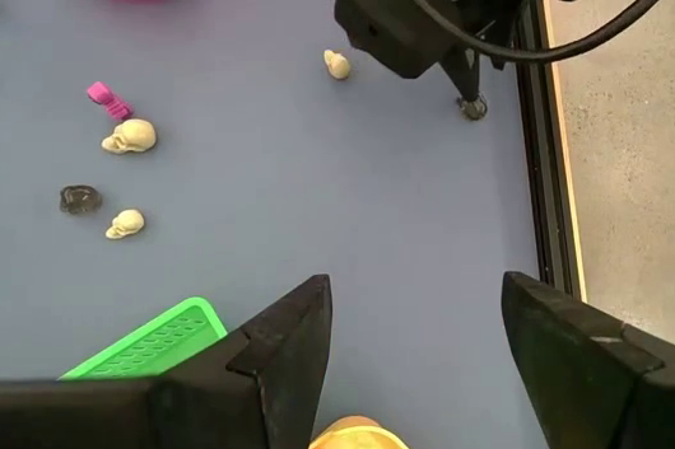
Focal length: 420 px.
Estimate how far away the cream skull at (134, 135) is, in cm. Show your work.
Physical size ≈ 3.2 cm
Edges: (106, 137), (155, 134)
Apparent size = sqrt((155 - 106)^2 + (137 - 134)^2) = 49 px
Depth = focal length * physical size / apparent size = 420 * 3.2 / 49 = 27.4 cm
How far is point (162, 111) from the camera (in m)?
0.294
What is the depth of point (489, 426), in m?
0.287
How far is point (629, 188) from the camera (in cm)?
123.4
